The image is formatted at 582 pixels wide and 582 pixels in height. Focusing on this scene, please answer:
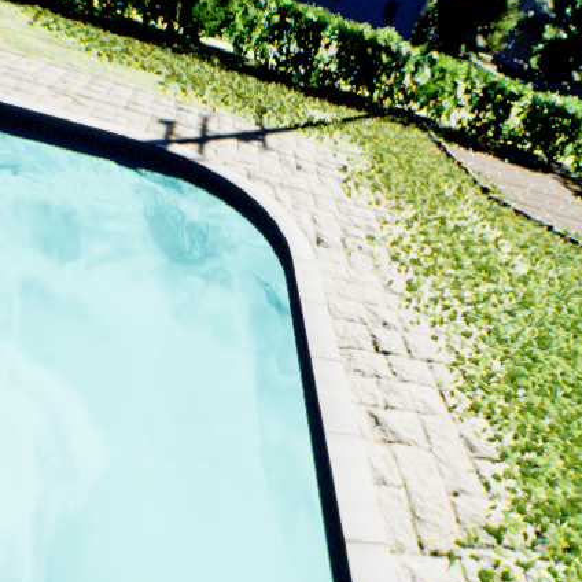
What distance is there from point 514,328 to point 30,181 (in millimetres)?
7353

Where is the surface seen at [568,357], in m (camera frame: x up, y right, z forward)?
(-0.85, 3.40, 5.58)

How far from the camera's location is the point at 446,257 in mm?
6896

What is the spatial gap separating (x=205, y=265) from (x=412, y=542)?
5.56m

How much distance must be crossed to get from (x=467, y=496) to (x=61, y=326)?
6592mm

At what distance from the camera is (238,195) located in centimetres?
660

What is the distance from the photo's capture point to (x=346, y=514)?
282 cm

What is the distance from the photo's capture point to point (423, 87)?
46.5ft

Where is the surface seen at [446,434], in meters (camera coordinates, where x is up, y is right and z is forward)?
(-1.27, 1.35, 3.82)

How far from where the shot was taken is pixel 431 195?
913cm

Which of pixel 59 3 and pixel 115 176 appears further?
pixel 59 3

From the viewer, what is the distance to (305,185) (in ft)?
24.4

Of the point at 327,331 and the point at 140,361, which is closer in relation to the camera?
the point at 327,331

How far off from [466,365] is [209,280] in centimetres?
441

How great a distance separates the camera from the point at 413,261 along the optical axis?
639 cm

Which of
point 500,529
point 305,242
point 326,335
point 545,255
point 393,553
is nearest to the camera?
point 393,553

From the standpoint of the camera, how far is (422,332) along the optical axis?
5014mm

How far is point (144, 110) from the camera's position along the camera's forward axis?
25.6 ft

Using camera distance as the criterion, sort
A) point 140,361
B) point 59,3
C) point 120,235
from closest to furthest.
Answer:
point 140,361
point 120,235
point 59,3

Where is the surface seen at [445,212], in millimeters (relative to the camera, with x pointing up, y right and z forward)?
(1431, 2880, 8697)

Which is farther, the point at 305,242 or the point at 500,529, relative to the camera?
the point at 305,242

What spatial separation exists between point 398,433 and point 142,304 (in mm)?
6146

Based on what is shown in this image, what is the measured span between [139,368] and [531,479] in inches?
220
